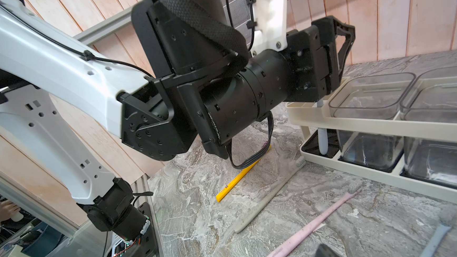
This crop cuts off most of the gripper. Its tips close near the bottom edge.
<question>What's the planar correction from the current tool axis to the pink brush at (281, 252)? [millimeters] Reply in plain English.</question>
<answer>Go 70 mm right and 134 mm down.</answer>
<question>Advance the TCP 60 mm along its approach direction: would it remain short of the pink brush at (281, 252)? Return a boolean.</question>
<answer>True</answer>
